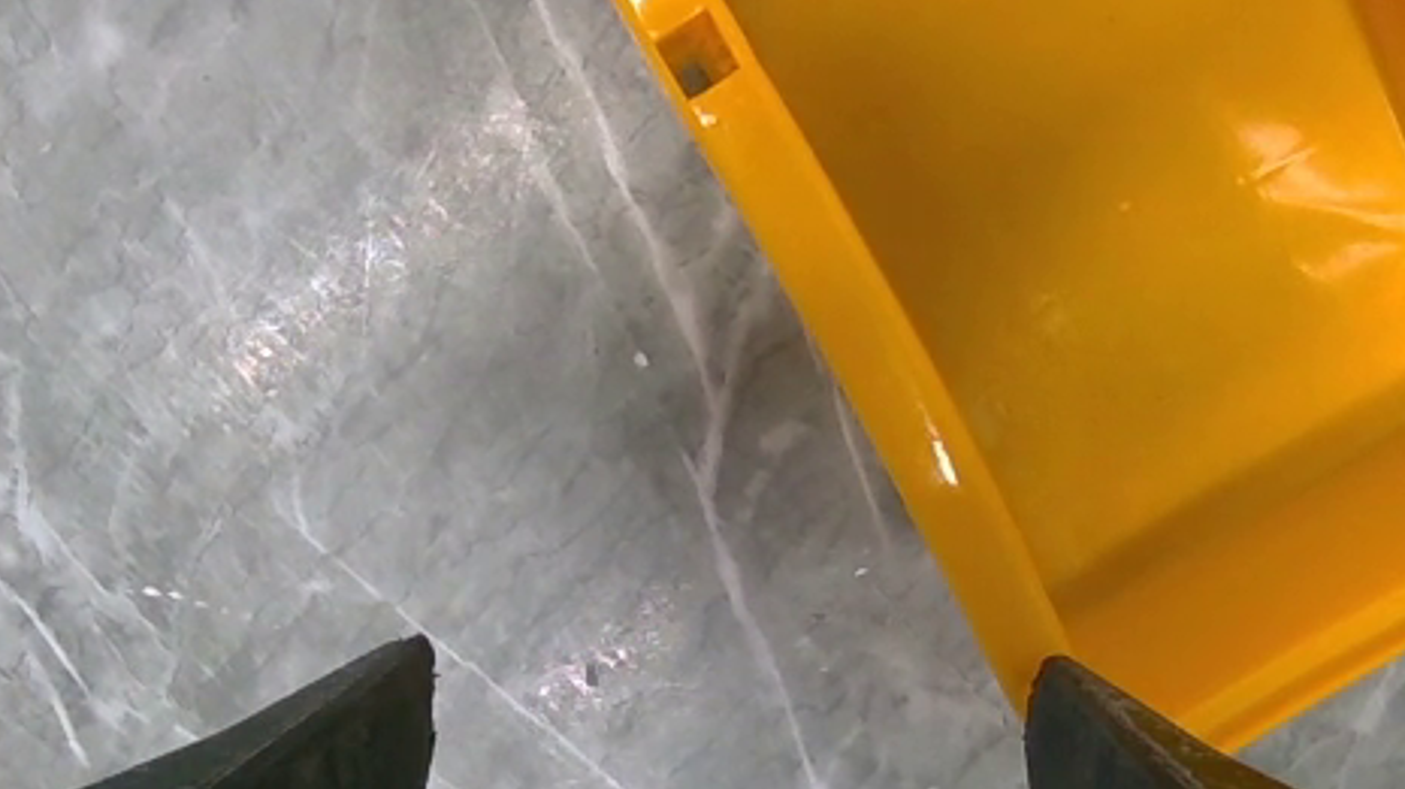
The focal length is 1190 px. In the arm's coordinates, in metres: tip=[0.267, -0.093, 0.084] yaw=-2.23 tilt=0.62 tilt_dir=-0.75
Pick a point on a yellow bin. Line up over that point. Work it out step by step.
Yellow bin: pixel (1173, 198)
Spot straight below the gripper: (721, 523)
Gap right in the image ≈ 0.081 m
Gap up in the image ≈ 0.060 m
Image right, in the arm's axes = (cos(yaw), sin(yaw)) = (cos(-2.23), sin(-2.23)) = (-0.612, -0.790)
Image up, in the arm's axes = (-sin(yaw), cos(yaw)) = (0.790, -0.612)
Move = gap right × image right + gap up × image up = 0.081 × (-0.612, -0.790) + 0.060 × (0.790, -0.612) = (-0.002, -0.101) m
New position = tip + move = (0.267, -0.093) + (-0.002, -0.101) = (0.265, -0.194) m
Length of the move = √((-0.002)² + (-0.101)²) = 0.101 m
Lined up already (within 0.02 m)? 0.101 ≥ 0.02, so no
